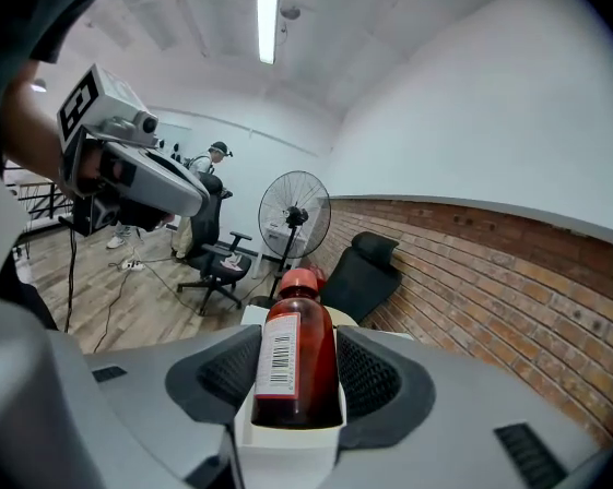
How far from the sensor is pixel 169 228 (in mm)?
2621

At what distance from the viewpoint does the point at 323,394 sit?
62 mm

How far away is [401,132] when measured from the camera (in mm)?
1036

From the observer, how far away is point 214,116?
88.84 inches

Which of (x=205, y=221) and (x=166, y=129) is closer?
(x=205, y=221)

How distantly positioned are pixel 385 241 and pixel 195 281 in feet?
6.280

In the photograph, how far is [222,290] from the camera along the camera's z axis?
1508mm

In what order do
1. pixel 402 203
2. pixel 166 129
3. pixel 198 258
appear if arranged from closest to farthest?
pixel 402 203
pixel 198 258
pixel 166 129

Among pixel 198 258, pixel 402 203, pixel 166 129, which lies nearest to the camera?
pixel 402 203

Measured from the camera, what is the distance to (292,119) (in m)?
2.545

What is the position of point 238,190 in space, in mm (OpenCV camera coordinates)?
(-1169, -947, 2687)

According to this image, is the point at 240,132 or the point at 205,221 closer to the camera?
the point at 205,221

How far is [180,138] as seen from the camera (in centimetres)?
226.6

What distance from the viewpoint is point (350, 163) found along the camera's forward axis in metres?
1.828

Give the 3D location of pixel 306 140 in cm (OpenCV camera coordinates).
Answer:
(1.3, -186.1, 269.6)

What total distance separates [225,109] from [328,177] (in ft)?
7.183

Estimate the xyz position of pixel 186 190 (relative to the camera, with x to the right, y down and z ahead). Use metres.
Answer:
(-0.100, -0.046, 0.117)

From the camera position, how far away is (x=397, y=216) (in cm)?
110.0

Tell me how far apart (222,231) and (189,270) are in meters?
1.155

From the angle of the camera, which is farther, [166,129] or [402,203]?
[166,129]

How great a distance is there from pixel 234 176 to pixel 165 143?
1.582m

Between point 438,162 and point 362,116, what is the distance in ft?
5.700

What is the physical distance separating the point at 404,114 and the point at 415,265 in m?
1.185
